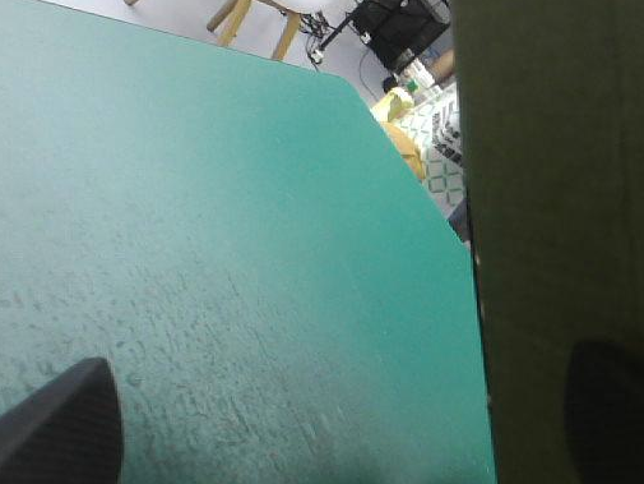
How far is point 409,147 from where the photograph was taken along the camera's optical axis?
1.544 meters

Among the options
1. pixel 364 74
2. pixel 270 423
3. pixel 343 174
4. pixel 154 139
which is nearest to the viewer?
pixel 270 423

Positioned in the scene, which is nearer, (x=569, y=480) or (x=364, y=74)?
(x=569, y=480)

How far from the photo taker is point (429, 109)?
159.6cm

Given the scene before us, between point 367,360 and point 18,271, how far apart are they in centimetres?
30.5

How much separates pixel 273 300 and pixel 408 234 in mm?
320

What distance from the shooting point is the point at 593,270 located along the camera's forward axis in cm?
11.3

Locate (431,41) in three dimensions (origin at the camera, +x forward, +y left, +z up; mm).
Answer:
(5131, -898, 1643)

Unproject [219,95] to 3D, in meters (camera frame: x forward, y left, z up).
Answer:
(0.669, 0.108, 0.156)

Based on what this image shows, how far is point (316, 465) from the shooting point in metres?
0.448

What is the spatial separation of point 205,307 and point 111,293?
74 mm

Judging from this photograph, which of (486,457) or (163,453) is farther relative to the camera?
(486,457)

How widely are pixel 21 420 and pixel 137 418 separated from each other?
0.293 meters

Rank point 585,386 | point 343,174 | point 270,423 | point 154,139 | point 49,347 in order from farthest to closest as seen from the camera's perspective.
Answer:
point 343,174 → point 154,139 → point 270,423 → point 49,347 → point 585,386

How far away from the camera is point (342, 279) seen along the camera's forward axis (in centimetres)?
62.0

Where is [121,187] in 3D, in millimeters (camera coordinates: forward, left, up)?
(478, 150, 41)

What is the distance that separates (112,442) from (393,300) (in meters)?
0.561

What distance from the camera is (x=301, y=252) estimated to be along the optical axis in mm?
598

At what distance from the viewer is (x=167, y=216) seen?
496mm

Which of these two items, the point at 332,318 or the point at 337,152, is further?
the point at 337,152

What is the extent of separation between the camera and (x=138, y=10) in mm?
2594

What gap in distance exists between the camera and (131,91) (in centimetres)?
56.3
